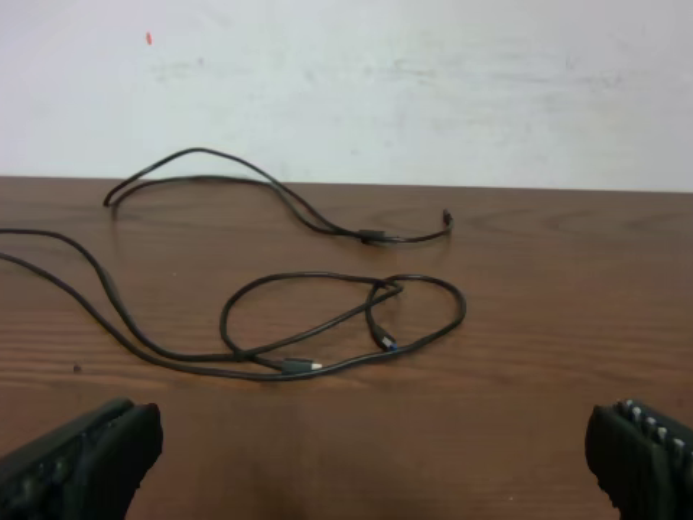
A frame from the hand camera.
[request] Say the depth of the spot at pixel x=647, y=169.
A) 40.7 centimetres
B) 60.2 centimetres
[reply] B) 60.2 centimetres
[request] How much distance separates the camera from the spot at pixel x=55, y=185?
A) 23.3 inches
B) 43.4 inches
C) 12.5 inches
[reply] A) 23.3 inches
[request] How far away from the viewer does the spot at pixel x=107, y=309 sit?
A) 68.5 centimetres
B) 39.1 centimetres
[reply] B) 39.1 centimetres
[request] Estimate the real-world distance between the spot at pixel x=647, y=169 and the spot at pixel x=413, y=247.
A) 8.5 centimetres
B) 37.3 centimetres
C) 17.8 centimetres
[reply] B) 37.3 centimetres
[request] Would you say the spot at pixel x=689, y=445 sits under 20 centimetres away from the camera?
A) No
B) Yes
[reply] B) Yes
